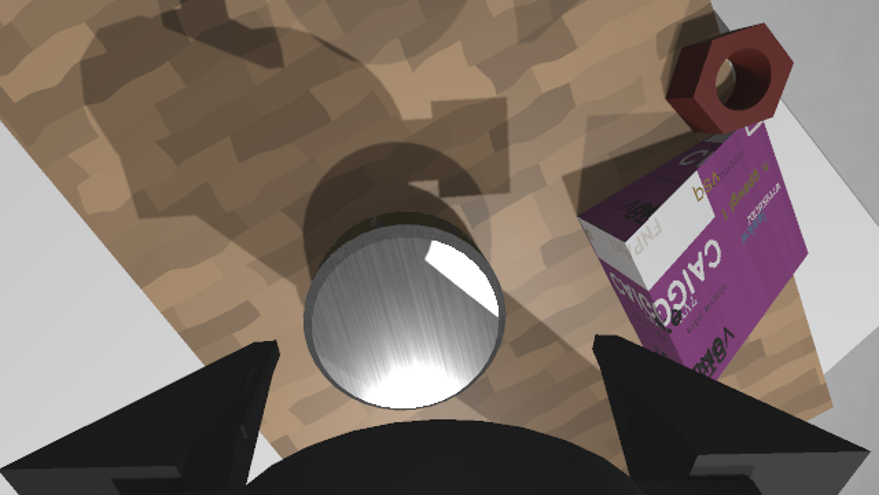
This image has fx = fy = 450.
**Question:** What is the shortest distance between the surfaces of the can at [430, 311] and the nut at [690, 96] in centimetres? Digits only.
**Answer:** 10.8

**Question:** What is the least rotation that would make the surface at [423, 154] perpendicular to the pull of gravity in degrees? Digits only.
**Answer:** 0

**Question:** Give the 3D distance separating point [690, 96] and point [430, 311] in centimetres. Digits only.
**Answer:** 14.0

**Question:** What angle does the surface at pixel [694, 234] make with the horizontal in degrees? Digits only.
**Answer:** 26

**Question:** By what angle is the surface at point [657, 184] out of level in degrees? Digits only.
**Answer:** 90

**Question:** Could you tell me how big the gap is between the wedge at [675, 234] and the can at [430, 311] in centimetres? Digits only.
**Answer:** 4.9

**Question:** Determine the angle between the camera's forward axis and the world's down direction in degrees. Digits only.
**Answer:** 17

